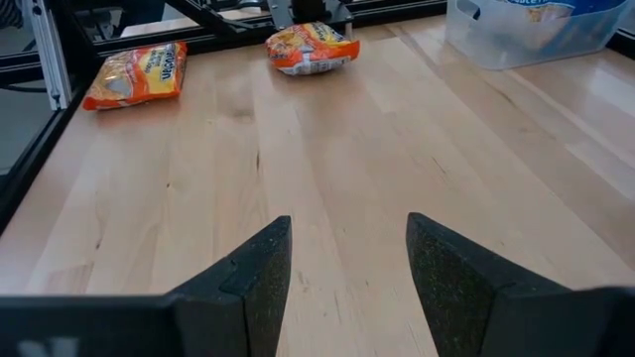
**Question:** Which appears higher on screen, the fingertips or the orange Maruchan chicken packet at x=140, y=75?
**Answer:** The orange Maruchan chicken packet at x=140, y=75 is higher in the photo.

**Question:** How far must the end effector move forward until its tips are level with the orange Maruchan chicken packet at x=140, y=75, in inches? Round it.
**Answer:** Around 13 in forward.

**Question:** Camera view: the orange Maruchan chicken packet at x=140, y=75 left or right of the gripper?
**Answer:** Left for the orange Maruchan chicken packet at x=140, y=75.

